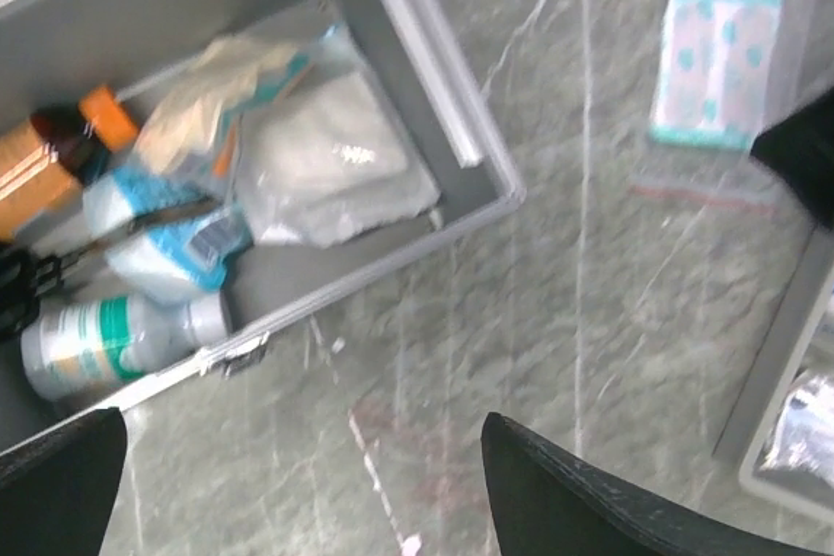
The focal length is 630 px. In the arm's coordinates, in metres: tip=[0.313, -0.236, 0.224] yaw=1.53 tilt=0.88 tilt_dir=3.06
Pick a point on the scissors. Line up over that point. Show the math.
Scissors: at (22, 277)
Going straight down, the gripper lands at: (297, 378)
Offset right in the picture: about -0.145 m
Offset up in the picture: about 0.052 m
Picture right, in the arm's axes = (cos(yaw), sin(yaw)) = (cos(1.53), sin(1.53)) = (0.041, 0.999)
Picture up, in the arm's axes = (-sin(yaw), cos(yaw)) = (-0.999, 0.041)
Move = offset right * picture right + offset up * picture up = -0.145 * (0.041, 0.999) + 0.052 * (-0.999, 0.041) = (-0.058, -0.143) m
Goal = tip + move = (0.313, -0.236) + (-0.058, -0.143) = (0.255, -0.379) m
Length of the move = sqrt((-0.058)^2 + (-0.143)^2) = 0.154 m
Lined up before moving (within 0.02 m)? 0.154 >= 0.02, so no
